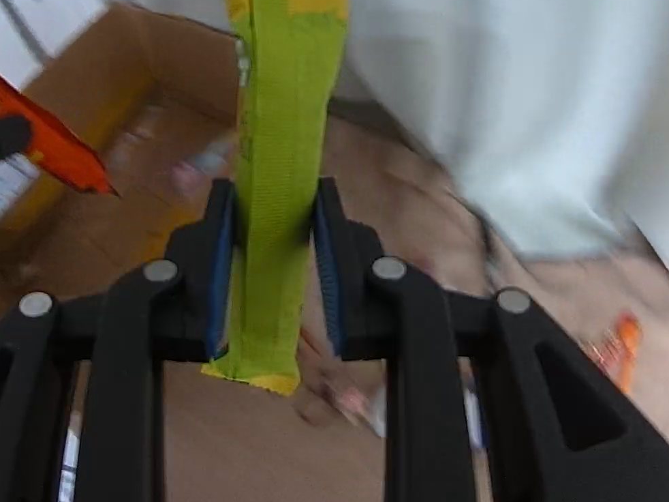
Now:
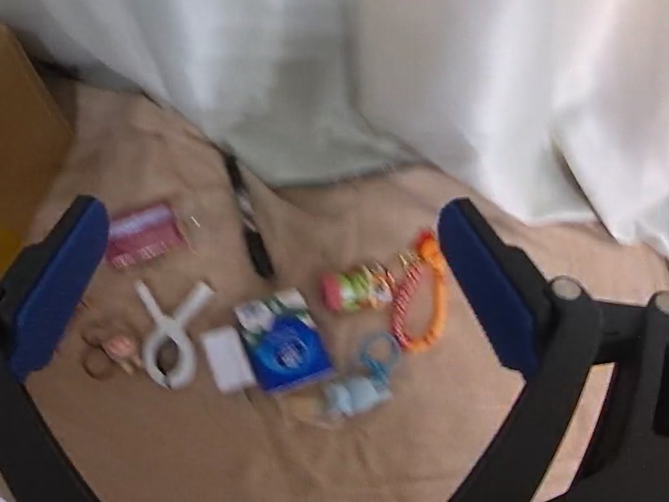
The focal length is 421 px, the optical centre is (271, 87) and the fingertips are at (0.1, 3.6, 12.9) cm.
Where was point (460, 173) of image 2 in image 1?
out of view
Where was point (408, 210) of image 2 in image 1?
[620, 295]
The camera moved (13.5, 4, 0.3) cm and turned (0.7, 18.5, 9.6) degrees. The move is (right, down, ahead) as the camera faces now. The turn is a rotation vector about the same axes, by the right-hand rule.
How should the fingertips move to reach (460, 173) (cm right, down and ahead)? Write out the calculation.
Same point in image 1: out of view, so can't triangulate
Estimated depth ~ 26.7 cm
Right of the camera ~ 13.1 cm
Down from the camera ~ 6.0 cm
From the fingertips = (right, down, depth) - fingertips = (13.1, 6.0, 26.7) - (0.1, 3.6, 12.9) = (13.0, 2.4, 13.8) cm
Between the fingers? no
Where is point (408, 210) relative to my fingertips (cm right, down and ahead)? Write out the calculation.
Same point in image 1: (620, 295)
Lens distortion: too large to triangulate
Estimated depth ~ 33.4 cm
Right of the camera ~ 11.6 cm
Down from the camera ~ 10.4 cm
From the fingertips = (right, down, depth) - fingertips = (11.6, 10.4, 33.4) - (0.1, 3.6, 12.9) = (11.5, 6.8, 20.5) cm
Between the fingers? no
